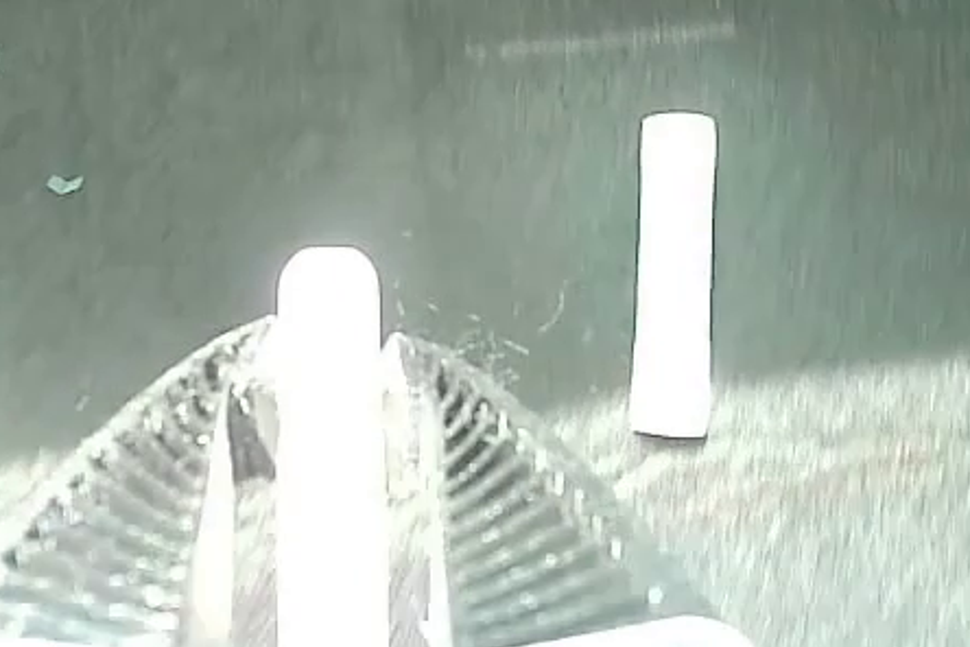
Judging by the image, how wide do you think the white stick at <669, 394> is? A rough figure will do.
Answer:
0.02 metres
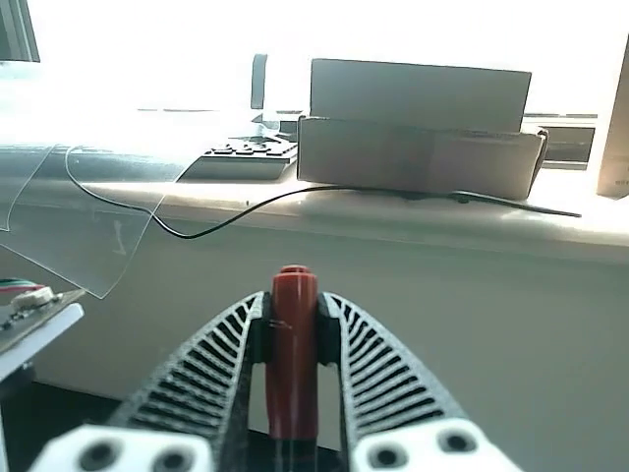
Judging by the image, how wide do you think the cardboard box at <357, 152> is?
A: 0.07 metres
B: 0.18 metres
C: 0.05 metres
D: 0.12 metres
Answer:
C: 0.05 metres
